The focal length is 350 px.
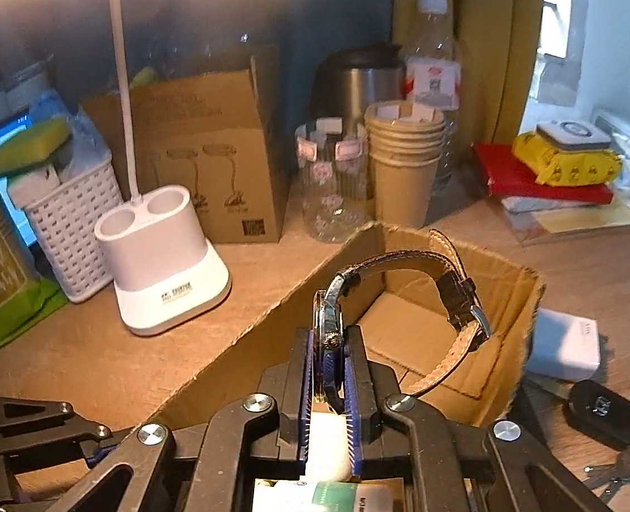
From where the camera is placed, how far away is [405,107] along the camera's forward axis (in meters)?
0.305

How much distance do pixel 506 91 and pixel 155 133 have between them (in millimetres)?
404

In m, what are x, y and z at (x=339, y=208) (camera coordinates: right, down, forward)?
(0.021, -0.042, 0.305)

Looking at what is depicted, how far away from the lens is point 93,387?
0.712ft

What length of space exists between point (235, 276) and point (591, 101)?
98.59 inches

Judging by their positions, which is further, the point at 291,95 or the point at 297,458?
the point at 291,95

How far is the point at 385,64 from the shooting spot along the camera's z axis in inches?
11.62

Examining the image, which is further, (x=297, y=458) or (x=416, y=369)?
(x=416, y=369)

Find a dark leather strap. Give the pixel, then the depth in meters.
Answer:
(330,327), 0.118 meters

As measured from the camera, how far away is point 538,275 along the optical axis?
17.9 cm

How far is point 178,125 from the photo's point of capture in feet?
0.846

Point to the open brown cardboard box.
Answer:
(520, 286)

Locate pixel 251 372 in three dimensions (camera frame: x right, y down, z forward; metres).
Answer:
(-0.035, 0.064, 0.180)

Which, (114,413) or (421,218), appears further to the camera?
(421,218)

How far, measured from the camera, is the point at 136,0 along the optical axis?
0.825 ft

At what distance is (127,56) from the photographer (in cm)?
28.9

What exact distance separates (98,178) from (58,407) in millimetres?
201

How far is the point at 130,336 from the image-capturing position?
10.12 inches

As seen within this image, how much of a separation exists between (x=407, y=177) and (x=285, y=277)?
0.139 metres
